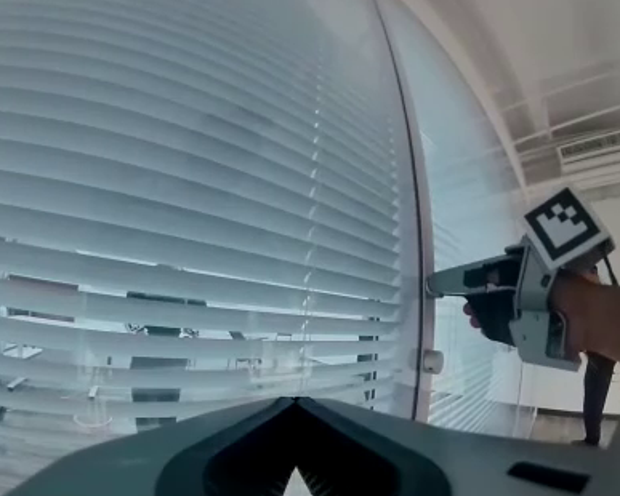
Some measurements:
the surface at x=463, y=164 observed depth ... 57.7cm
the surface at x=486, y=125 z distance from camera ... 103.4cm
farther from lens, the surface at x=471, y=136 or the surface at x=69, y=292 ... the surface at x=471, y=136
